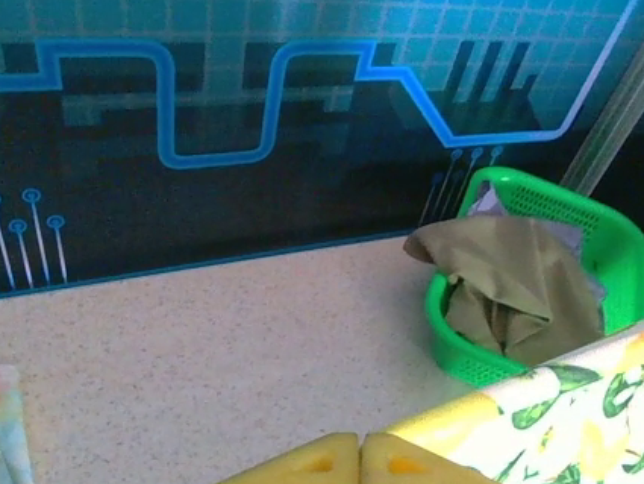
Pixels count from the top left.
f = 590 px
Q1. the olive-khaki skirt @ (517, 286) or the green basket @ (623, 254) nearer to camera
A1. The olive-khaki skirt.

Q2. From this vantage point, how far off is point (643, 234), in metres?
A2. ~0.810 metres.

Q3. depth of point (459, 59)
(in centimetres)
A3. ~70.7 centimetres.

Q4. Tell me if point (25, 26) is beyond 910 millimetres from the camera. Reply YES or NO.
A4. NO.

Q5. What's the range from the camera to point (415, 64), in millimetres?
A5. ~689 millimetres.

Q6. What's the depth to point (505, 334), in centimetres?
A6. ~67.4 centimetres.

